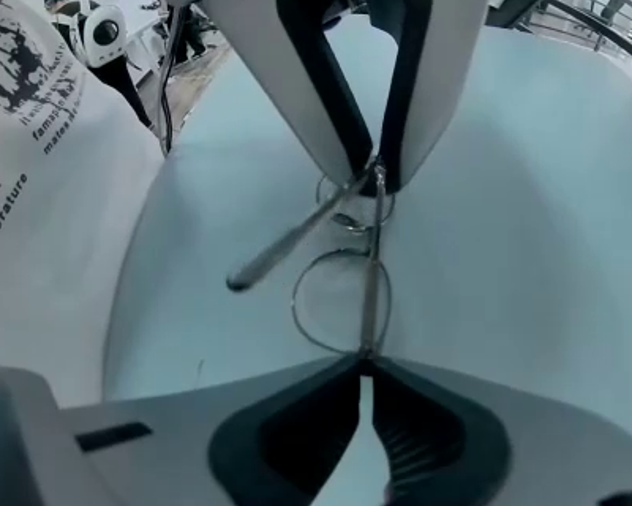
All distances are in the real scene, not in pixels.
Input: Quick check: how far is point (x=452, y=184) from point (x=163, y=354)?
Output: 23.6 centimeters
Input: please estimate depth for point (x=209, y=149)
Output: 23.1 centimeters
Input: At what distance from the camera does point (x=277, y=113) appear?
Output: 22.8 centimeters
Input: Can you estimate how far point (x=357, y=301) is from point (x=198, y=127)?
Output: 26.8 centimeters
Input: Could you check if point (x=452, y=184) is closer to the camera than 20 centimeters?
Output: Yes
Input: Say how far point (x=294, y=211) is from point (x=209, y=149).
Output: 13.5 centimeters
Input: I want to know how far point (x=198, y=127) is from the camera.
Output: 25.7 centimeters
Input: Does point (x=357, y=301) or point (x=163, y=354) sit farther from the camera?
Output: Point (x=163, y=354)
